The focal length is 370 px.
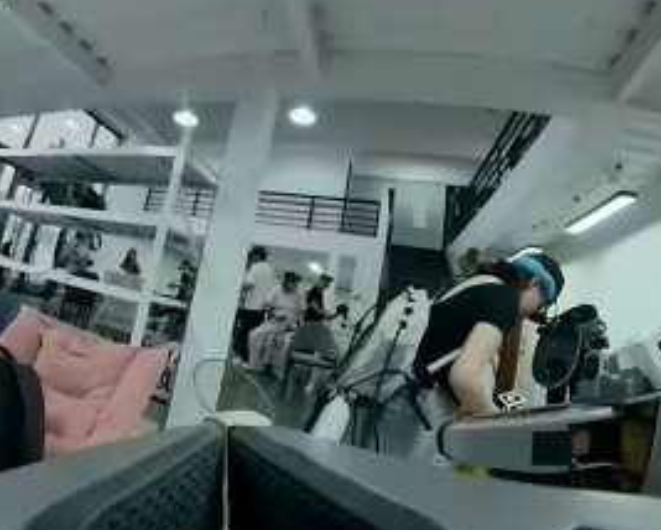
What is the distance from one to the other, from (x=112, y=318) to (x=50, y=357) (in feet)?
6.29

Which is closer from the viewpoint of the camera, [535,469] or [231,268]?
[535,469]

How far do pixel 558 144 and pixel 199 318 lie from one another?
3382 millimetres

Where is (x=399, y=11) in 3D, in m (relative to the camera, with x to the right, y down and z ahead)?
(0.492, -1.515, 2.057)

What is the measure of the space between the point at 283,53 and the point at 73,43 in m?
1.74

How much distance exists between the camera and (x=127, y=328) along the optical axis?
277.7 centimetres

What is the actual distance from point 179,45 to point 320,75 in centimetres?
114.6

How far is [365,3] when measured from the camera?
201.6cm

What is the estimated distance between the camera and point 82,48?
7.724 feet

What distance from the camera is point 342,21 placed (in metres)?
2.18

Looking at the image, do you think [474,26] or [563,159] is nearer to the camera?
[474,26]

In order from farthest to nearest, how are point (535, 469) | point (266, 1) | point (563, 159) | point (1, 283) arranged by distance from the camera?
point (1, 283) → point (563, 159) → point (266, 1) → point (535, 469)

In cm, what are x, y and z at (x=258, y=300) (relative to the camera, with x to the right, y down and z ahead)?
(-94.4, 49.0, 496.0)

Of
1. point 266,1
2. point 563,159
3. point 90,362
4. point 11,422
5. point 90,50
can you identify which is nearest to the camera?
point 11,422

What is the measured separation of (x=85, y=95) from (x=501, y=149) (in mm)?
5564

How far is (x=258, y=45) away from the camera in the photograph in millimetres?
2470

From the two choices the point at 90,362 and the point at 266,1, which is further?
the point at 266,1

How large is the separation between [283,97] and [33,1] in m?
2.06

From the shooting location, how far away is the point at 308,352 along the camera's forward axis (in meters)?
3.82

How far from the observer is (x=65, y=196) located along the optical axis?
7.378 ft

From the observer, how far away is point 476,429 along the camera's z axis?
0.22 meters

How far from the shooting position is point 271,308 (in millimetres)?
5011

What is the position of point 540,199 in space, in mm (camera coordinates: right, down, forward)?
(2495, -729, 4340)
